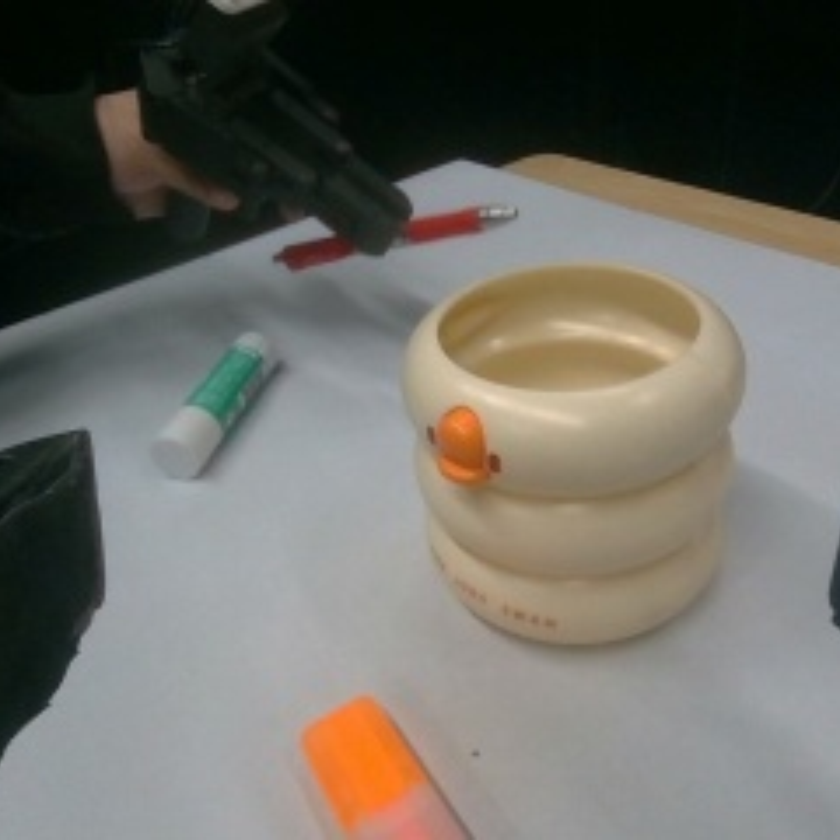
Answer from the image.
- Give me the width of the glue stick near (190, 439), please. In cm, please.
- 2.7 cm
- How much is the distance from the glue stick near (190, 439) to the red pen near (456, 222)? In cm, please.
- 15.6 cm
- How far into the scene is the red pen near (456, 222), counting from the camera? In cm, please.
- 34.0 cm
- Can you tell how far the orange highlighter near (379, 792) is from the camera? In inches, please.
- 8.1 in
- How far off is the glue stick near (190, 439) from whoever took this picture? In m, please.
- 0.351 m
